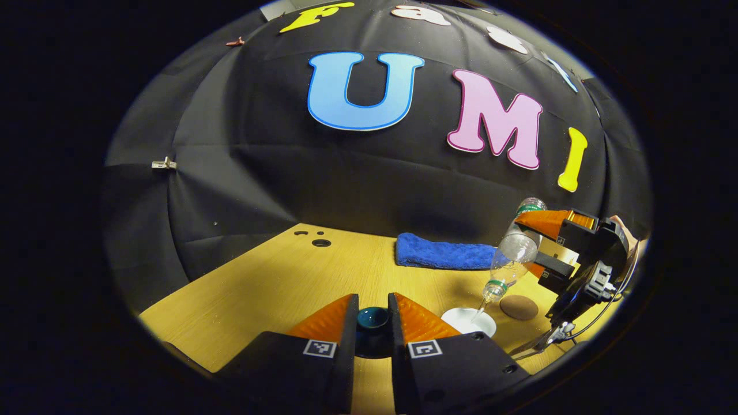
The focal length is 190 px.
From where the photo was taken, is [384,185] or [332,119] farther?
[384,185]

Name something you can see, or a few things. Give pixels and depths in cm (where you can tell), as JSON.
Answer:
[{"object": "tabletop", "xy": [271, 282], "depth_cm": 27.4}, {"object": "round brown coaster", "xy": [519, 307]}, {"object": "white teacup", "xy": [468, 320], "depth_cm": 20.5}, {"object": "dark teal teacup lid", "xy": [372, 318], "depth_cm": 11.2}]

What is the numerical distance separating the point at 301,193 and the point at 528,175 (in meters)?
0.735

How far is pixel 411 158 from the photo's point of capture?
462 mm

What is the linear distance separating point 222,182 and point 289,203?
0.265m

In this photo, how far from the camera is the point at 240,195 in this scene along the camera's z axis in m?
0.517

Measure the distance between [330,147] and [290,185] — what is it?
191mm

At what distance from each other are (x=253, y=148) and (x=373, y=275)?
21.16 inches

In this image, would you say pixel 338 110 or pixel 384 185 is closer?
pixel 338 110

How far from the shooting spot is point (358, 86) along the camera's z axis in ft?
1.238

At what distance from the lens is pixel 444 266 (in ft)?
1.352

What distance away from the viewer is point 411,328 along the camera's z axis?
0.283ft

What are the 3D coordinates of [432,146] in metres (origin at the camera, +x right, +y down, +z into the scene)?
(0.154, -0.192, 0.440)

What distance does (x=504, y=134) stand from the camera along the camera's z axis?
15.34 inches

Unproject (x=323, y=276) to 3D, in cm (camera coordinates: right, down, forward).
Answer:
(-9.7, 14.4, 33.6)

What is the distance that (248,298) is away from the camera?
0.698 feet

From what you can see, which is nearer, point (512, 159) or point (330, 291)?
point (330, 291)

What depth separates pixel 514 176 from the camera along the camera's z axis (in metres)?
0.440
